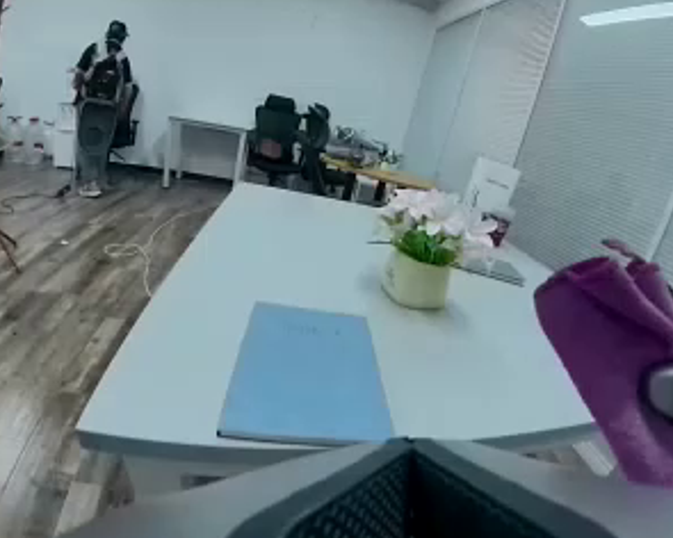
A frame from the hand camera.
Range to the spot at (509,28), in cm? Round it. 207 centimeters
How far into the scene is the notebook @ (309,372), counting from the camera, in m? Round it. 0.35 meters
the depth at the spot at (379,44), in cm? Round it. 369 centimeters
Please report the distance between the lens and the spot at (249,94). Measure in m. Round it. 3.80 meters
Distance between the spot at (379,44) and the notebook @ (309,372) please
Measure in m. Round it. 4.39 meters
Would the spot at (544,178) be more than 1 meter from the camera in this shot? yes
